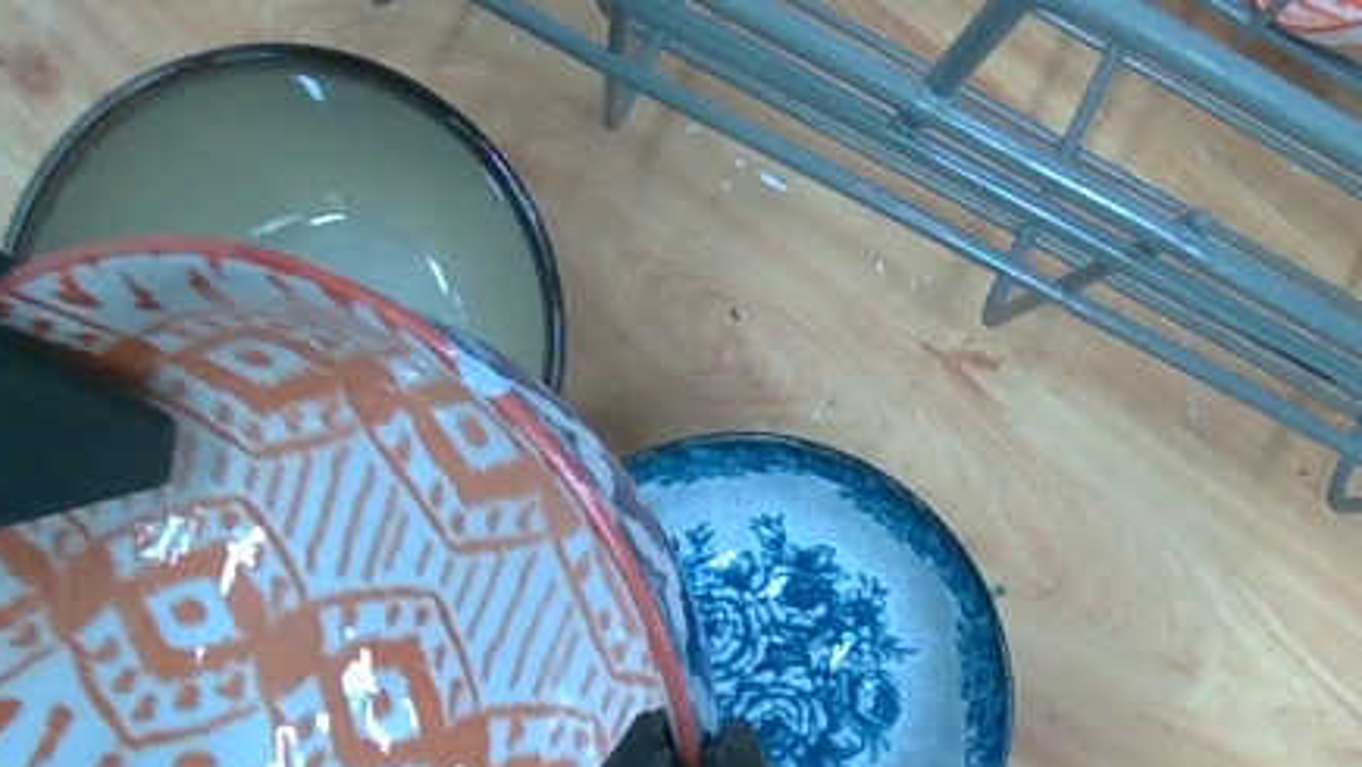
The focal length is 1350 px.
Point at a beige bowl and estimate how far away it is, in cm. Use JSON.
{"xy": [277, 145], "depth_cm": 28.1}
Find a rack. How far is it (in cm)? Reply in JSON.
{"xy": [1031, 170], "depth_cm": 22.9}
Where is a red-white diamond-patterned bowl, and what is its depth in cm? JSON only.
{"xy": [248, 693], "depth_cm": 18.4}
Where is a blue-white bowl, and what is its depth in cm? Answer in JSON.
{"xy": [840, 593], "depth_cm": 33.6}
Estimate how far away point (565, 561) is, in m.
0.169
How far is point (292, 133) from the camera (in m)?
0.278
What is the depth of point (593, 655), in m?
0.171
